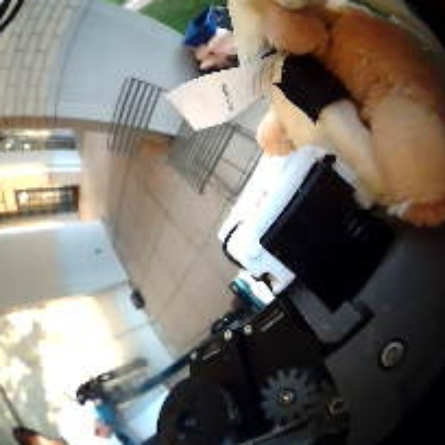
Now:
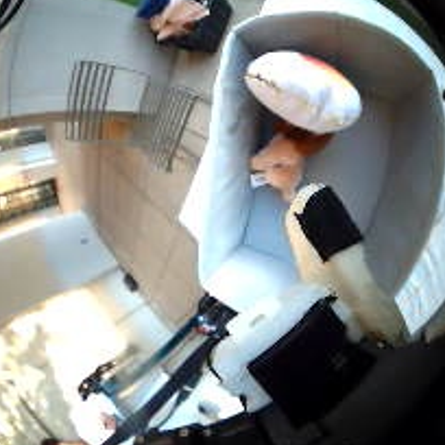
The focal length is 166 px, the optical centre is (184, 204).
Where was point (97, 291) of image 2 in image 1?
[101, 301]
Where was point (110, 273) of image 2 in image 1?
[117, 287]
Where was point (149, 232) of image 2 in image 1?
[167, 252]
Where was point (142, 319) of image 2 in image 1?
[143, 338]
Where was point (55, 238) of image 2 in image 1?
[70, 242]
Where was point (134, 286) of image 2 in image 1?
[140, 304]
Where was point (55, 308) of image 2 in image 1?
[57, 310]
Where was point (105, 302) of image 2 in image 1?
[108, 314]
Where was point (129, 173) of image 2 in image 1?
[156, 191]
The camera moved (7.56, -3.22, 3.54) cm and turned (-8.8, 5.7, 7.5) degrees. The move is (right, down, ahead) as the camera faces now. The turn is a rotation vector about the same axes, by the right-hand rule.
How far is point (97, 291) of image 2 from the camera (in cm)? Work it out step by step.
Match in image 1: (101, 301)
Lens distortion: too large to triangulate
Depth by eye ≈ 265.6 cm
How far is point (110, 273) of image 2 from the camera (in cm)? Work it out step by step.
Match in image 1: (117, 287)
Lens distortion: too large to triangulate
Depth by eye ≈ 302.8 cm
